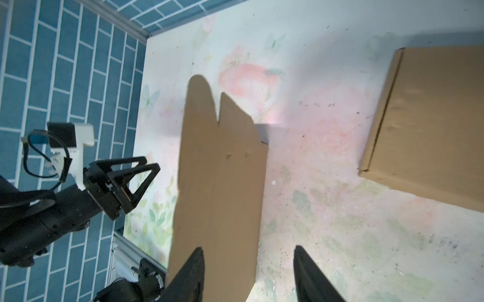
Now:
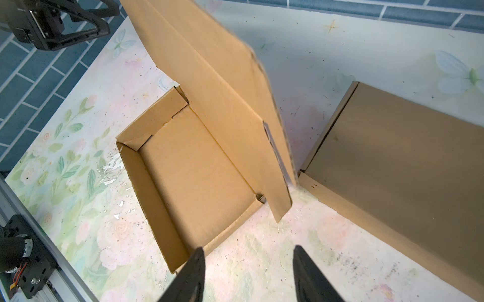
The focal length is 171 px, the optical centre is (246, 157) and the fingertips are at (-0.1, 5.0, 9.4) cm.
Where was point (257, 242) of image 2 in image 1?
[336, 242]
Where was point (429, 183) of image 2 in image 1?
out of view
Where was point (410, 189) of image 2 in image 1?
out of view
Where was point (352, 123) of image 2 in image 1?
[410, 102]
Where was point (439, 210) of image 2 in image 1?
out of view
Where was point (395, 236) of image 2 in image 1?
out of view
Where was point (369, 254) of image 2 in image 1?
[469, 230]
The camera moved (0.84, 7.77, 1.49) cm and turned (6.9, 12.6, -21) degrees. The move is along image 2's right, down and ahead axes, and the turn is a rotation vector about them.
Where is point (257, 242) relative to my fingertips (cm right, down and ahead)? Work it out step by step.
In image 1: (336, 242)
Lens distortion: small
Without the rotation = (336, 242) rotated by (-6.9, -12.6, 21) degrees = (259, 283)
Disparity in y = 283 - 242 = 41 px
Pixels from centre = 283 - 157 = 126 px
Depth = (focal length * move down - pixels from centre * move ahead) / disparity = (171 * 7.77 - 126 * 1.49) / 41 = (1328.67 - 187.74) / 41 = 1140.93 / 41 = 27.8 cm
Right of the camera ~ 1.8 cm
Down from the camera ~ 12.8 cm
From the fingertips = (right, down, depth) - fingertips = (1.8, 12.8, 27.8) - (-0.1, 5.0, 9.4) = (1.9, 7.8, 18.4) cm
If I closed now, would that point be between the fingertips? no
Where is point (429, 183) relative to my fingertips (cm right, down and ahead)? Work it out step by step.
In image 1: out of view, so can't triangulate
Depth by eye ~ 20.8 cm
Right of the camera ~ 22.3 cm
Down from the camera ~ 2.9 cm
From the fingertips = (right, down, depth) - fingertips = (22.3, 2.9, 20.8) - (-0.1, 5.0, 9.4) = (22.4, -2.1, 11.4) cm
If I closed now, would that point be between the fingertips? no
